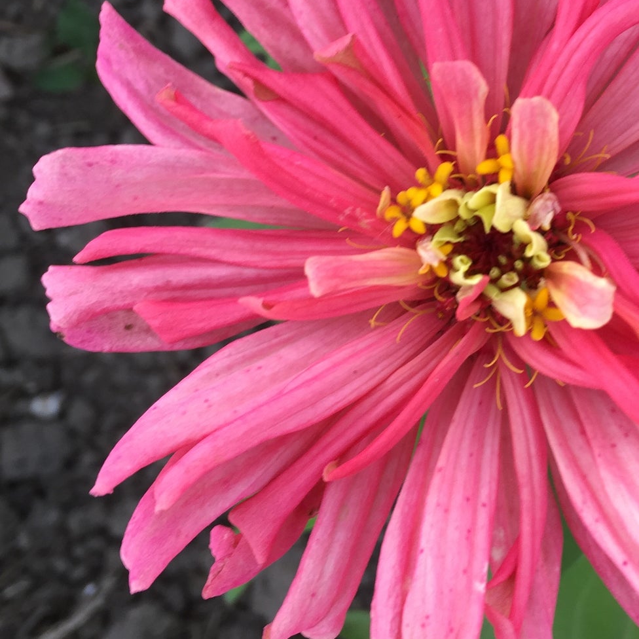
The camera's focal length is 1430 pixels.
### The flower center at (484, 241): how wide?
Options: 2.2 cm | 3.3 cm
2.2 cm

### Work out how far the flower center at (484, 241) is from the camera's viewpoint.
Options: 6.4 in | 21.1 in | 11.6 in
6.4 in

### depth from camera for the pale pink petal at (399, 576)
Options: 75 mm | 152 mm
152 mm

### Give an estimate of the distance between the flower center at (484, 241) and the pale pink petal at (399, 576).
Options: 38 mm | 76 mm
38 mm

